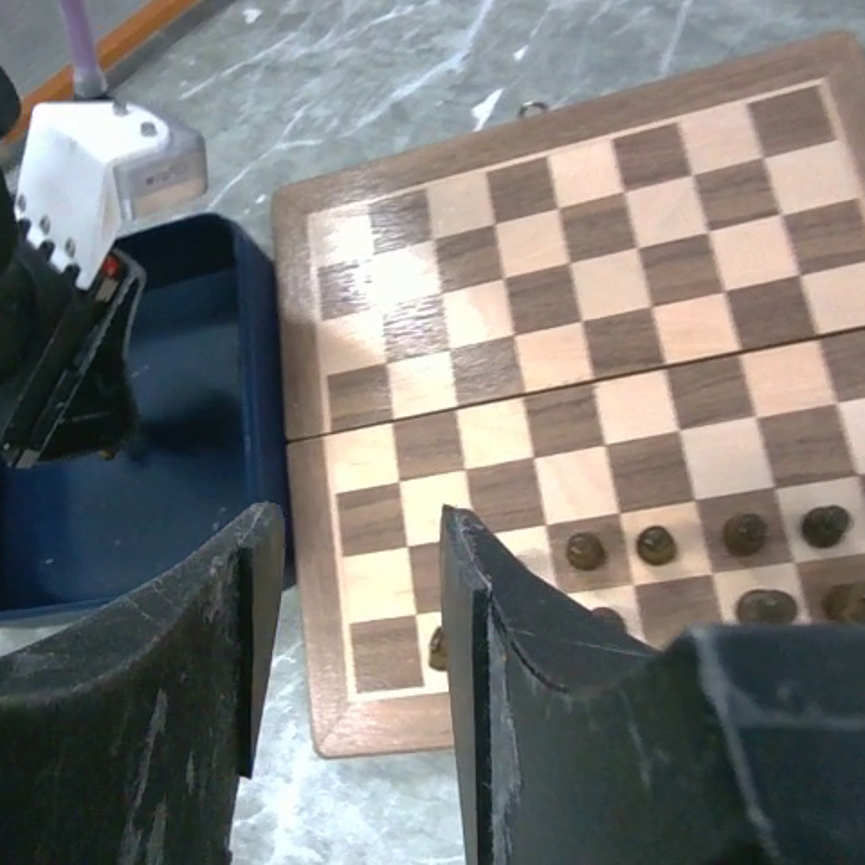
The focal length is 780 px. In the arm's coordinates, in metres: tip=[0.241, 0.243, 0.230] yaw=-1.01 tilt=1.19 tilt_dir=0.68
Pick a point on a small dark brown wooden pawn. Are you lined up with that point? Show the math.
Small dark brown wooden pawn: pixel (586, 550)
Going straight down, the gripper lands at: (512, 607)
Gap right in the image ≈ 0.032 m
Gap up in the image ≈ 0.021 m
Image right, in the arm's axes = (cos(yaw), sin(yaw)) = (cos(-1.01), sin(-1.01)) = (0.532, -0.847)
Image up, in the arm's axes = (-sin(yaw), cos(yaw)) = (0.847, 0.532)
Move = gap right × image right + gap up × image up = 0.032 × (0.532, -0.847) + 0.021 × (0.847, 0.532) = (0.035, -0.016) m
New position = tip + move = (0.241, 0.243) + (0.035, -0.016) = (0.276, 0.227) m
Distance to move = √(0.035² + (-0.016)²) = 0.038 m
Lined up (within 0.02 m)? 0.038 ≥ 0.02, so no
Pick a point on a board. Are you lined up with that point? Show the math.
Board: pixel (617, 332)
Going straight down, the gripper lands at: (512, 607)
Gap right in the image ≈ 0.053 m
Gap up in the image ≈ 0.118 m
Image right, in the arm's axes = (cos(yaw), sin(yaw)) = (cos(-1.01), sin(-1.01)) = (0.532, -0.847)
Image up, in the arm's axes = (-sin(yaw), cos(yaw)) = (0.847, 0.532)
Move = gap right × image right + gap up × image up = 0.053 × (0.532, -0.847) + 0.118 × (0.847, 0.532) = (0.128, 0.018) m
New position = tip + move = (0.241, 0.243) + (0.128, 0.018) = (0.369, 0.261) m
Distance to move = √(0.128² + 0.018²) = 0.129 m
Lined up (within 0.02 m)? 0.129 ≥ 0.02, so no
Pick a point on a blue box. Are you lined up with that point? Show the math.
Blue box: pixel (49, 536)
Going straight down, the gripper lands at: (512, 607)
Gap right in the image ≈ -0.257 m
Gap up in the image ≈ 0.046 m
Image right, in the arm's axes = (cos(yaw), sin(yaw)) = (cos(-1.01), sin(-1.01)) = (0.532, -0.847)
Image up, in the arm's axes = (-sin(yaw), cos(yaw)) = (0.847, 0.532)
Move = gap right × image right + gap up × image up = -0.257 × (0.532, -0.847) + 0.046 × (0.847, 0.532) = (-0.098, 0.242) m
New position = tip + move = (0.241, 0.243) + (-0.098, 0.242) = (0.143, 0.485) m
Distance to move = √((-0.098)² + 0.242²) = 0.261 m
Lined up (within 0.02 m)? 0.261 ≥ 0.02, so no
